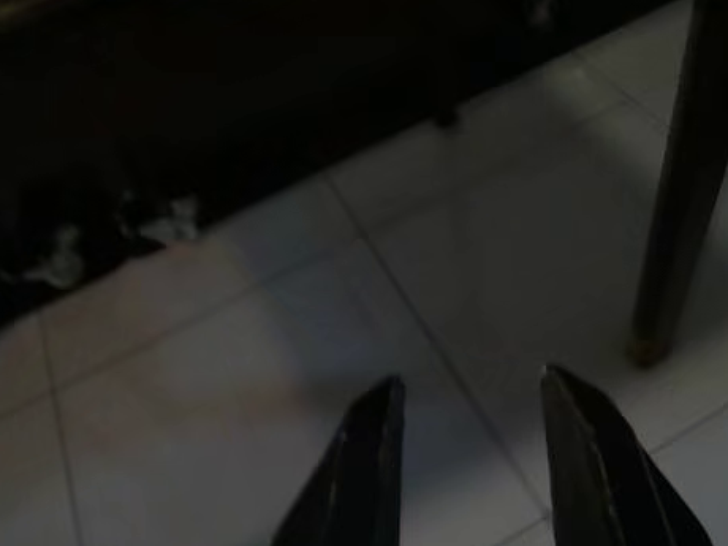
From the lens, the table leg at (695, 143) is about 54.2cm away.
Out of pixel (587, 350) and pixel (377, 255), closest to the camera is pixel (587, 350).
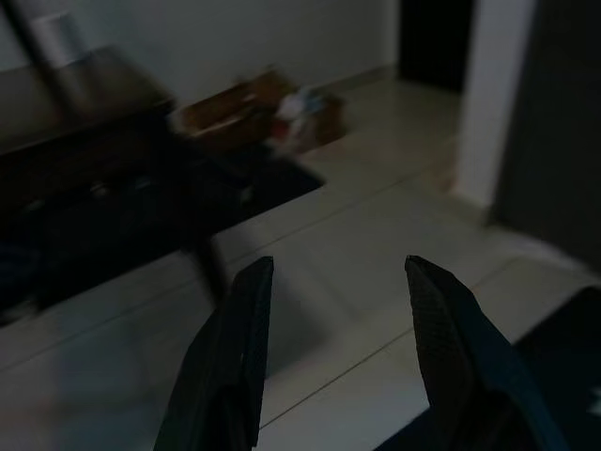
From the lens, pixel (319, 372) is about 86.2cm away.
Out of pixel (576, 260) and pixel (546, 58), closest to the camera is pixel (546, 58).
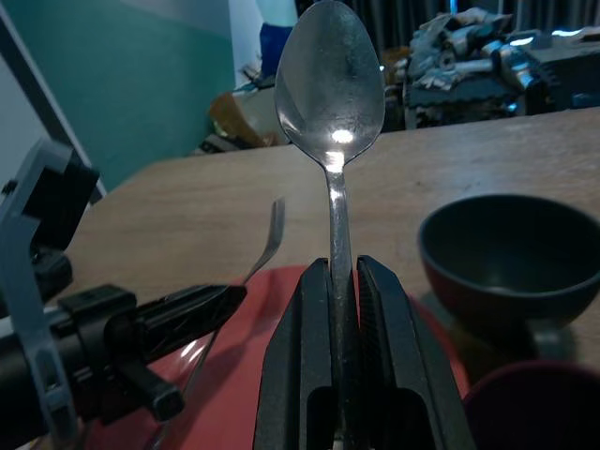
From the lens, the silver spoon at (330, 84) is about 14.4cm away.
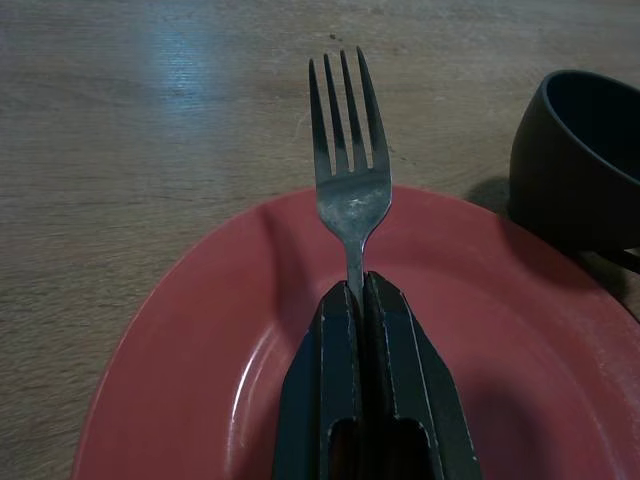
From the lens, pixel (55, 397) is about 11.8cm away.
